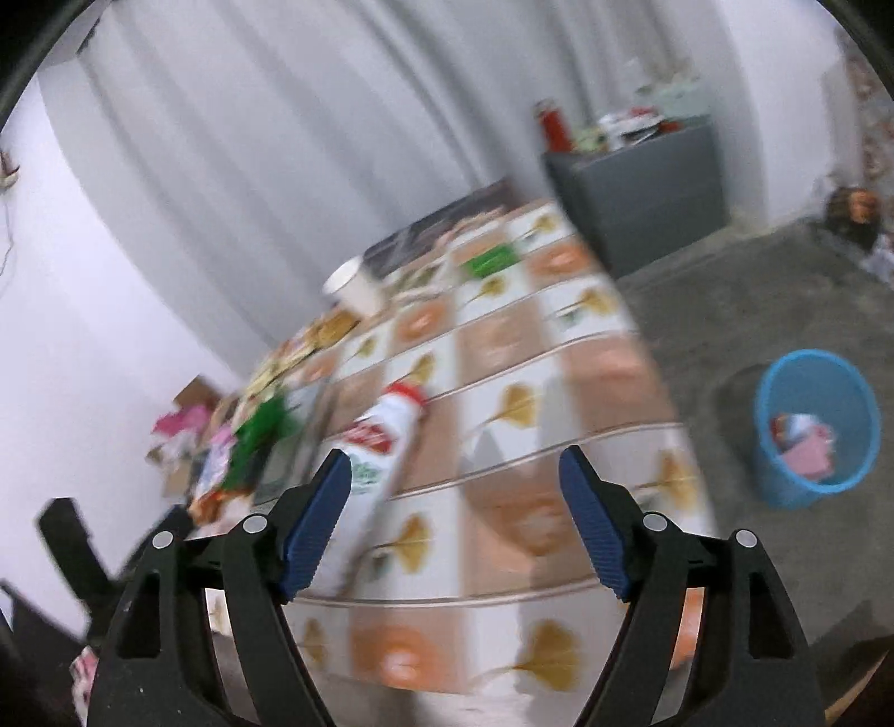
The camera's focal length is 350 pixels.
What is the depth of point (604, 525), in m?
0.08
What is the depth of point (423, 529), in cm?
23.9
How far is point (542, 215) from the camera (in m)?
0.46
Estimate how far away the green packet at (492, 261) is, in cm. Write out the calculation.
True span ≈ 6.7 cm
Endpoints: (469, 273), (514, 250)
Span in pixels = sqrt((514 - 469)^2 + (273 - 250)^2) = 51 px
Depth = focal length * true span / span in pixels = 350 * 6.7 / 51 = 46.0 cm
